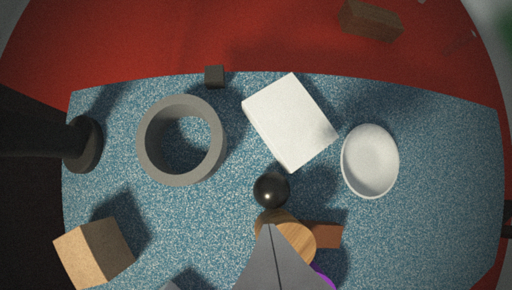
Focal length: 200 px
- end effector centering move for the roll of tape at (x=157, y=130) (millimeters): left: 125, up: 41
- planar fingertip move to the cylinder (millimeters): right: 22, down: 32
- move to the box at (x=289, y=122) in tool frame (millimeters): right: 33, up: 48, forward: 122
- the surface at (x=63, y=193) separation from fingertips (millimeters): 348
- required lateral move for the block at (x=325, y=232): right
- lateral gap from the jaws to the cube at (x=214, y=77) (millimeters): left: 56
